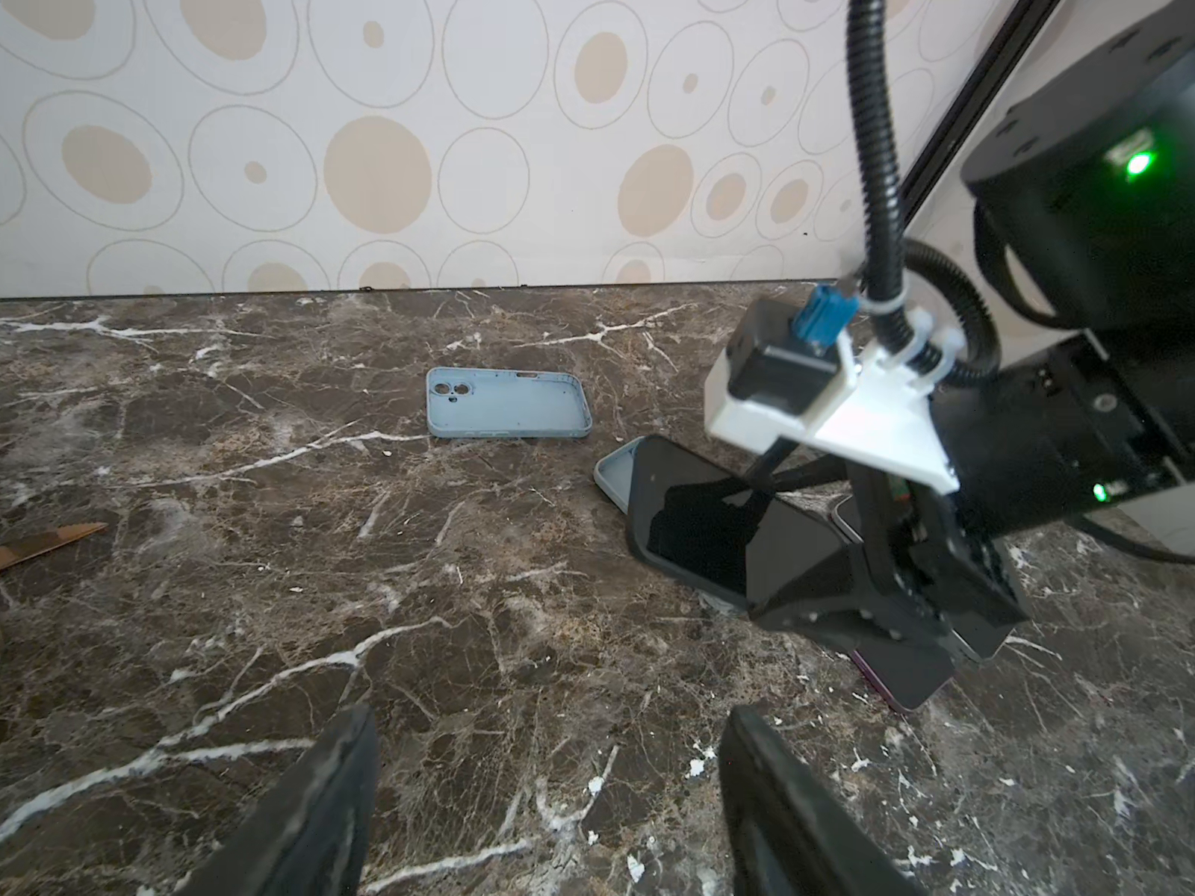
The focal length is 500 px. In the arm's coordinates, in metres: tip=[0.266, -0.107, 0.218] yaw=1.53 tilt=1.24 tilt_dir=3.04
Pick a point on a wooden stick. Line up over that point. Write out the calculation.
Wooden stick: pixel (23, 547)
Going straight down, the gripper lands at: (466, 882)
Error right in the picture ≈ -0.284 m
Error up in the picture ≈ 0.147 m
Picture right, in the arm's axes = (cos(yaw), sin(yaw)) = (cos(1.53), sin(1.53)) = (0.041, 0.999)
Picture up, in the arm's axes = (-sin(yaw), cos(yaw)) = (-0.999, 0.041)
Move = error right · picture right + error up · picture up = -0.284 · (0.041, 0.999) + 0.147 · (-0.999, 0.041) = (-0.158, -0.278) m
New position = tip + move = (0.266, -0.107) + (-0.158, -0.278) = (0.108, -0.385) m
Distance to move = √((-0.158)² + (-0.278)²) = 0.320 m
Lined up to begin with (within 0.02 m)? 0.320 ≥ 0.02, so no
